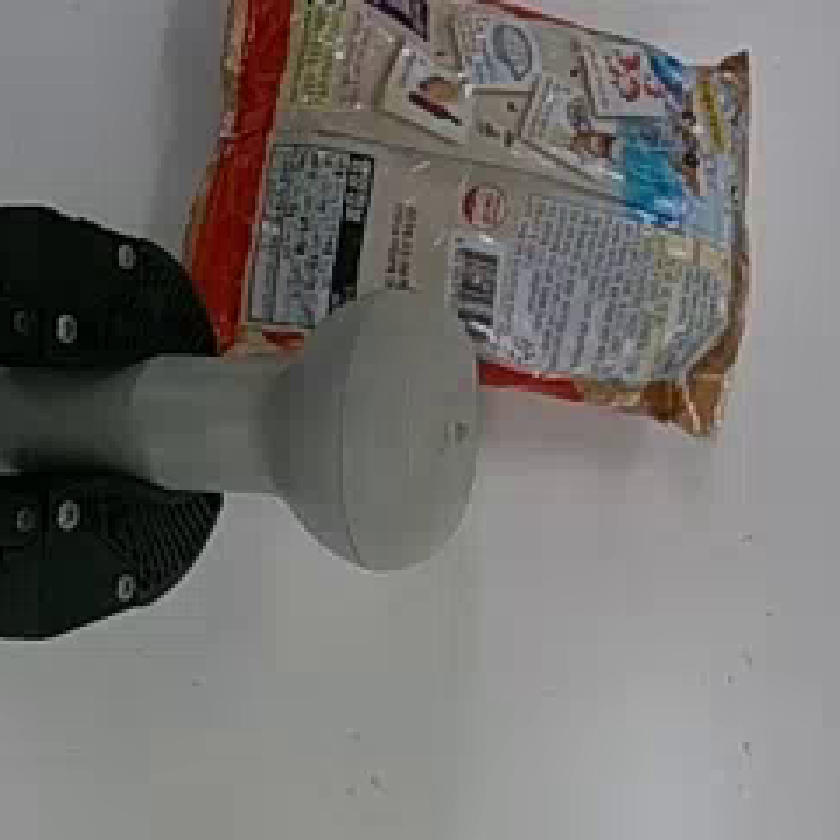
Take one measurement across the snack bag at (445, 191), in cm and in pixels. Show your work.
Actual span ≈ 20.2 cm
Edge pixels: (219, 151), (746, 244)
Span in the image = sqrt((746 - 219)^2 + (244 - 151)^2) = 535 px
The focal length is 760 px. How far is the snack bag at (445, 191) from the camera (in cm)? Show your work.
Depth = focal length * actual span / span in the image = 760 * 20.2 / 535 = 28.7 cm
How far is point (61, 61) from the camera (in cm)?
26.4
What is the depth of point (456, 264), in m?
0.262
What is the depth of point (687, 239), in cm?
28.7
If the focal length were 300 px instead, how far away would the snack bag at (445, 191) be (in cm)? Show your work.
Depth = focal length * actual span / span in the image = 300 * 20.2 / 535 = 11.3 cm
